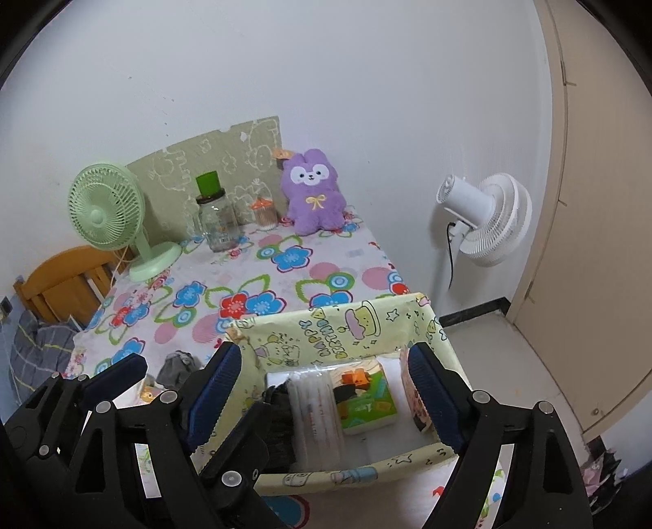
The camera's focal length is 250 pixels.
Which direction, right or left, gets the purple plush rabbit at 309,180 over to the white fan at 494,212?
Right
Quick check: is the purple plush rabbit at 309,180 more than 27cm wide? True or false?
False
